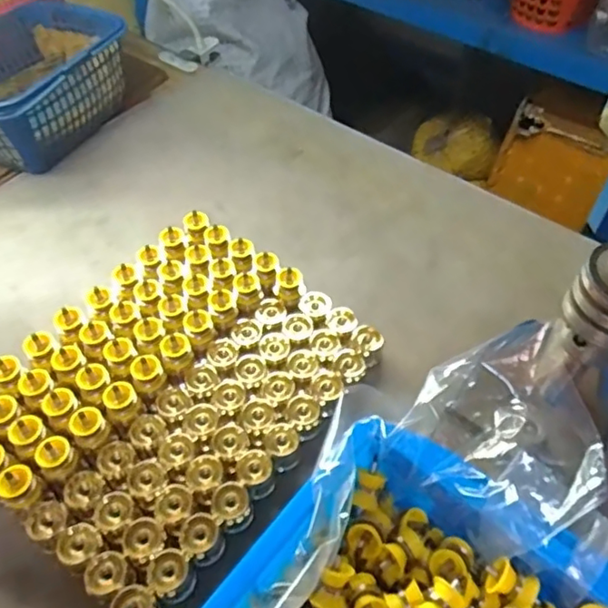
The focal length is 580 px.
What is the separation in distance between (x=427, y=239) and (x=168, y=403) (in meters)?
0.35

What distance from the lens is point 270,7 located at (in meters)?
1.17

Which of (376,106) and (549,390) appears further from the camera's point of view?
(376,106)

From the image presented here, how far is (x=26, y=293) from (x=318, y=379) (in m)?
0.33

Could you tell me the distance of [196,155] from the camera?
76.0cm

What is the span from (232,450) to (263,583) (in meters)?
0.15

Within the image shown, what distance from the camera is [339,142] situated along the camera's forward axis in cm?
79.5

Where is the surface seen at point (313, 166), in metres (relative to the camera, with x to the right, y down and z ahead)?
(0.013, -0.181, 0.753)

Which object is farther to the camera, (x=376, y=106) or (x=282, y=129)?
(x=376, y=106)

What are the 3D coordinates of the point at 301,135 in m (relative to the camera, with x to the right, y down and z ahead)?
(-0.003, -0.234, 0.795)

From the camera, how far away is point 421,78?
164.9 centimetres

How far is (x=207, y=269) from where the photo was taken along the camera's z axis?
0.58 metres

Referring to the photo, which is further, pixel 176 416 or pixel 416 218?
pixel 416 218

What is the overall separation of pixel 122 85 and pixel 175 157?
130 mm

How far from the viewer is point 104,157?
0.76m

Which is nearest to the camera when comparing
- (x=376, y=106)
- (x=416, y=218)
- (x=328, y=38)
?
(x=416, y=218)

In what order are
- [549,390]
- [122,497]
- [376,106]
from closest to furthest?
[549,390], [122,497], [376,106]

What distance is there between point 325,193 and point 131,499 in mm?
424

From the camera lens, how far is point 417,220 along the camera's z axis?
0.69 m

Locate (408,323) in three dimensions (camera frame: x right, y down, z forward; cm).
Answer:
(10.8, 2.0, 59.3)

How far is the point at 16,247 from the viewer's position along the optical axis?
0.66 meters

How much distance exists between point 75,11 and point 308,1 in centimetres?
78.7

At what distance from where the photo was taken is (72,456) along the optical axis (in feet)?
1.53
